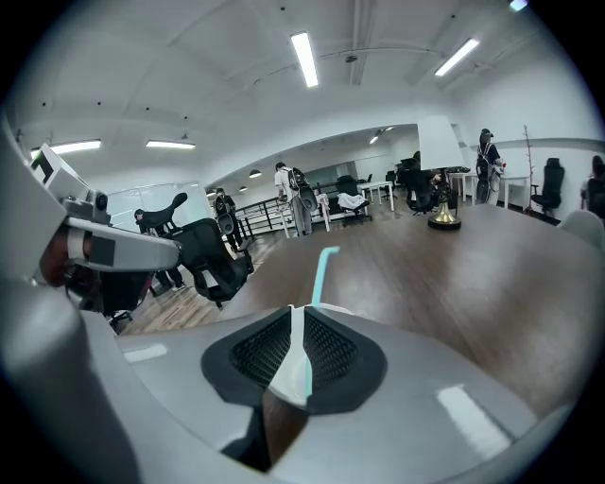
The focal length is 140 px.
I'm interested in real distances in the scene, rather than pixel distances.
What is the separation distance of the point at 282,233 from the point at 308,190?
187.5cm

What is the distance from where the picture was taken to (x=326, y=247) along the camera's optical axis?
0.51m

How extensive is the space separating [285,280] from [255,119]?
14.669 feet

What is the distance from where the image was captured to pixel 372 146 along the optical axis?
423.3 cm

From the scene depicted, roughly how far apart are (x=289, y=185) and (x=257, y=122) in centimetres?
258.2

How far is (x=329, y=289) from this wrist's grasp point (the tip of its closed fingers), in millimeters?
208

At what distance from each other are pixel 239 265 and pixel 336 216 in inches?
117.00

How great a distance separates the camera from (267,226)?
4.33 metres

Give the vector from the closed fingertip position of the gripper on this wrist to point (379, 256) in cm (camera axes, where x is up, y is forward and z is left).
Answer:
(0.4, 24.7, -21.7)

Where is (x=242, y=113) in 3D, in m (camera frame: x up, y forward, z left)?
(3.350, 2.959, 1.570)

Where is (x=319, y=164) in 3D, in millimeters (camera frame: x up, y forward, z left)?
(2768, 4935, -705)

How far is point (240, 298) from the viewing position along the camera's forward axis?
0.34m

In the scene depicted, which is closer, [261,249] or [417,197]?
[417,197]

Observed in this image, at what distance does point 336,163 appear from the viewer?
15.744 ft

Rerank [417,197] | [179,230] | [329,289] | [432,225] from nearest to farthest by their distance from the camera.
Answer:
[329,289]
[432,225]
[179,230]
[417,197]

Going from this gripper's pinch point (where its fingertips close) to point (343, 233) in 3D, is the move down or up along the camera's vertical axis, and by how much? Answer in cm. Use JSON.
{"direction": "up", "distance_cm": 7.2}

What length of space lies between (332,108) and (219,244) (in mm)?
3915

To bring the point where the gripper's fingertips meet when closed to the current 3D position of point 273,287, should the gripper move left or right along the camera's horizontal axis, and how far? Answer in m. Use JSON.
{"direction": "left", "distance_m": 0.063}

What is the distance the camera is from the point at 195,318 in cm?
130.6

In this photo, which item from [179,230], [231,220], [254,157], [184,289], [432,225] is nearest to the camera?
[432,225]

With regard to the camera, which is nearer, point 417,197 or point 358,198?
point 417,197

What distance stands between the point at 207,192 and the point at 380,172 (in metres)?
6.29

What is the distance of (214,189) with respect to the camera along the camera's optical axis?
15.417 feet

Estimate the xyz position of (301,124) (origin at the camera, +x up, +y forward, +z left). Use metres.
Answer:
(2.874, 3.038, -0.003)

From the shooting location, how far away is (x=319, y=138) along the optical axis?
3.10m

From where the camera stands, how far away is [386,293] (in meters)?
0.23
